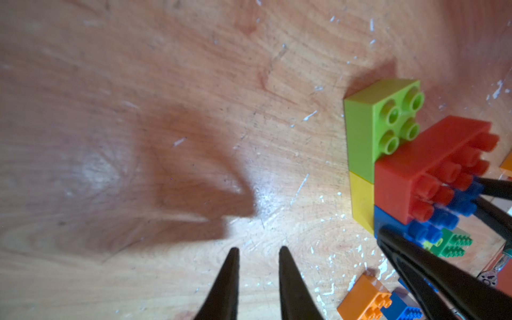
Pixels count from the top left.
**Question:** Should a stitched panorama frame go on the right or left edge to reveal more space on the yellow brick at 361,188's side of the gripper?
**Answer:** right

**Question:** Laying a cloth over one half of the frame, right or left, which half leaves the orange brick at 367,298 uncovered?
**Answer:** left

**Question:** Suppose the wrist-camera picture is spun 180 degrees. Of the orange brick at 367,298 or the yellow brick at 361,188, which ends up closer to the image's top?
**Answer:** the orange brick

